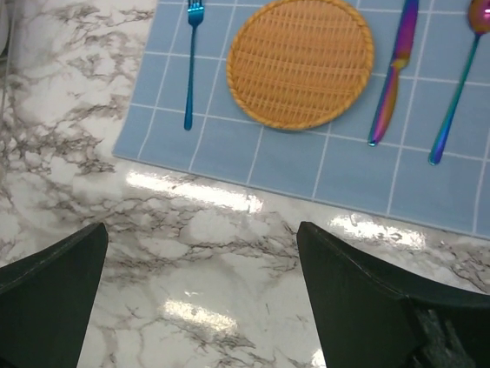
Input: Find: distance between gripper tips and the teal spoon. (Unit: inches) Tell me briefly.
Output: Looks like 16.5 in.
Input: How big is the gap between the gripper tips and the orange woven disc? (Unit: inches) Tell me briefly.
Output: Roughly 14.0 in.
